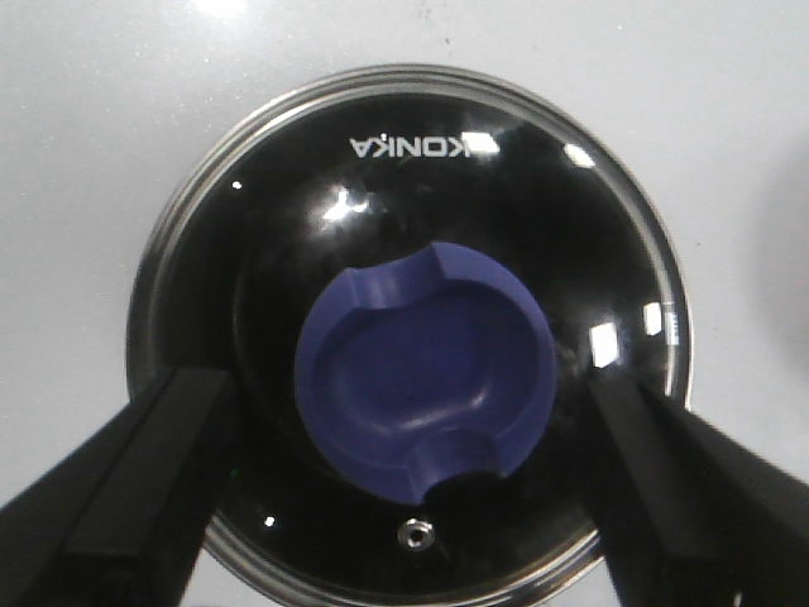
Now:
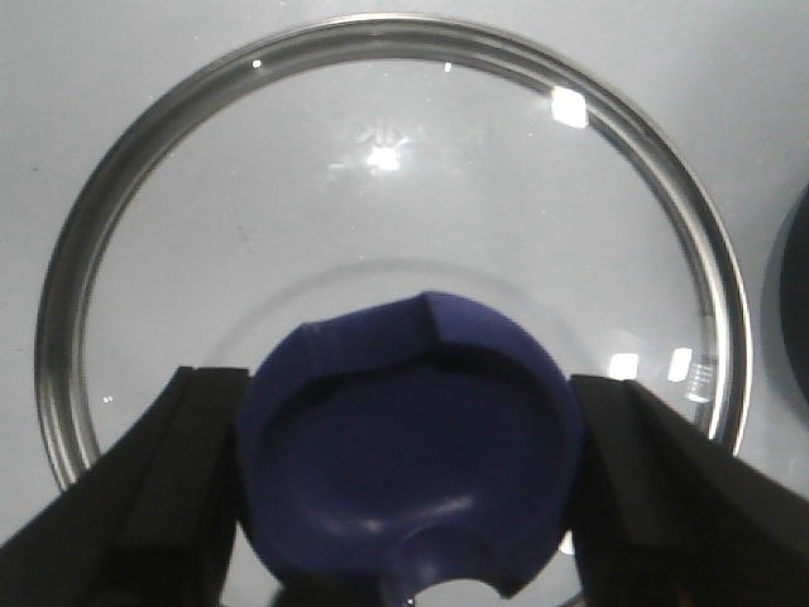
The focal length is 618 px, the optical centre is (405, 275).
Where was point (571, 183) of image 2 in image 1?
[40, 319]
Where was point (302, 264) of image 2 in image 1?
out of view
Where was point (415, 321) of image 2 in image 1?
on the gripper
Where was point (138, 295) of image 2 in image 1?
out of view
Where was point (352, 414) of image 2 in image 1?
moved
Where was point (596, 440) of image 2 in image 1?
on the gripper
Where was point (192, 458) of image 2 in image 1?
on the gripper
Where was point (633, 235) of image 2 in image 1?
[105, 346]
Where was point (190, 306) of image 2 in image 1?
out of view
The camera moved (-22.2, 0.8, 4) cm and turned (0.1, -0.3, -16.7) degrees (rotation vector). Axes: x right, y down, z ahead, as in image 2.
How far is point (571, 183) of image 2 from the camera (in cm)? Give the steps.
Match in image 1: (40, 319)
Lens distortion: small
Without the rotation = (40, 319) rotated by (-0.1, 0.3, 16.7) degrees = (47, 214)
Parallax in x = 47 − 571 = -524 px
Pixels from centre = 47 − 405 = -358 px
Depth = (focal length × move right − pixels from centre × move ahead) / parallax = (618 × (-22.2) − (-358) × 4) / (-524) = (-13719.6 − (-1432)) / (-524) = -12287.6 / (-524) = 23.4 cm
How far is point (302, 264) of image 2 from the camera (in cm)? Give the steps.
Match in image 1: out of view, so can't triangulate
Estimated depth ≈ 23.5 cm
